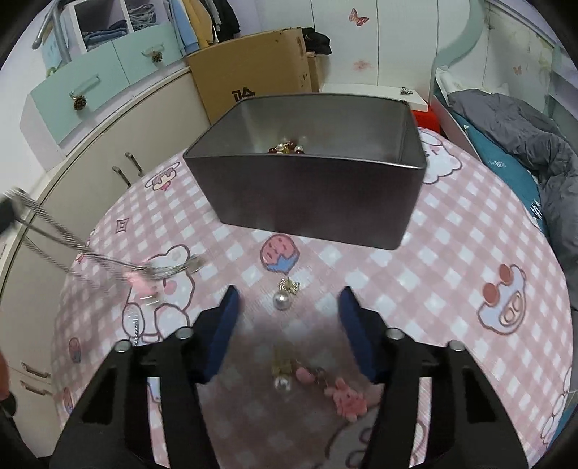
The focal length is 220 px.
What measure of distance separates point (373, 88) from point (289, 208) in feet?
4.680

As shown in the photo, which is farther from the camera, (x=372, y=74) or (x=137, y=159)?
(x=372, y=74)

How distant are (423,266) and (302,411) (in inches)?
4.52

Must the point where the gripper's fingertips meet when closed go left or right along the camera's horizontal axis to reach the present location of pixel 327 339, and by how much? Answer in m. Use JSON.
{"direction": "right", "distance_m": 0.021}

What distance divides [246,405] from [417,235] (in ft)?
0.512

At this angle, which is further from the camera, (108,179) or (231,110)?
(108,179)

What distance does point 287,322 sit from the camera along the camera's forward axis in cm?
12.3

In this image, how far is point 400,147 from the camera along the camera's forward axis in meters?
0.158

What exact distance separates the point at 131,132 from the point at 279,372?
0.804 m

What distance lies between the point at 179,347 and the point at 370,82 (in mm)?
1622

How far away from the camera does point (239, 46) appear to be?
587 mm

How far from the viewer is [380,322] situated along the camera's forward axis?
0.085 meters

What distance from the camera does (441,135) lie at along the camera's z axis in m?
1.011

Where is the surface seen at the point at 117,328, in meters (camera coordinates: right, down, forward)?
(-0.140, 0.077, 0.132)

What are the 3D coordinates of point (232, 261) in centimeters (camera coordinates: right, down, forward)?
(-4.0, 1.8, 15.5)

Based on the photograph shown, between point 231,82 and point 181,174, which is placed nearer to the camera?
point 181,174

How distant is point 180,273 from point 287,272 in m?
0.083

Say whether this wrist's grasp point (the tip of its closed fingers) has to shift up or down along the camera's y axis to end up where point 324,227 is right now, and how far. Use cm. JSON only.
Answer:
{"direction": "up", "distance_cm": 4.2}

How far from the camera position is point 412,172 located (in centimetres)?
8.7

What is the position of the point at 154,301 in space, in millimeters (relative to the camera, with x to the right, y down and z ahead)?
(-103, 51, 144)

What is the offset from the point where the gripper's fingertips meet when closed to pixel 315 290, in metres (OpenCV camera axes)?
(0.015, -0.003, 0.003)

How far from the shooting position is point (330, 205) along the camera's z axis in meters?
0.123

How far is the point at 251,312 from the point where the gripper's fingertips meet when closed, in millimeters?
26

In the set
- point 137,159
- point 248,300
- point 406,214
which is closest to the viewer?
point 406,214

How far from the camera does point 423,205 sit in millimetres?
153

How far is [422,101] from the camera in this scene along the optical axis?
948mm

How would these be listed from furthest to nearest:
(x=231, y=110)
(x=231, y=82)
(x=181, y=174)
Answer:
(x=231, y=82), (x=181, y=174), (x=231, y=110)
